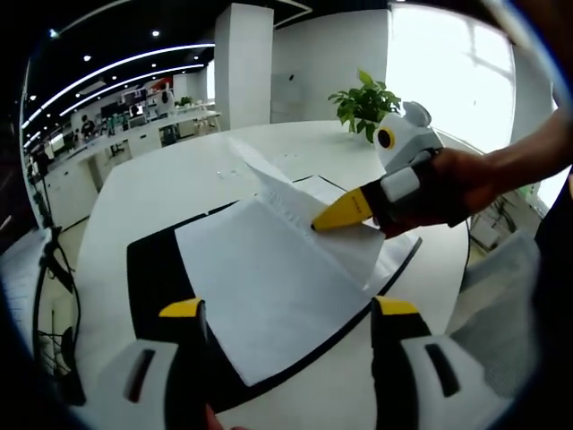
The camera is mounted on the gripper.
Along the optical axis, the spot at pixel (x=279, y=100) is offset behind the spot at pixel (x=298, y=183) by 2669 millimetres.
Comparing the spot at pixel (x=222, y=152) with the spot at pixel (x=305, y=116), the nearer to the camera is the spot at pixel (x=222, y=152).
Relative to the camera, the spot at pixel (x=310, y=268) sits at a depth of 254 millimetres.
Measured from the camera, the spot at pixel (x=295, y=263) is 261 millimetres away.
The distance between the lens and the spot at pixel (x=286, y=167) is 546 millimetres.
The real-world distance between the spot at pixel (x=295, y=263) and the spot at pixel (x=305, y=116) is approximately 3195 millimetres.
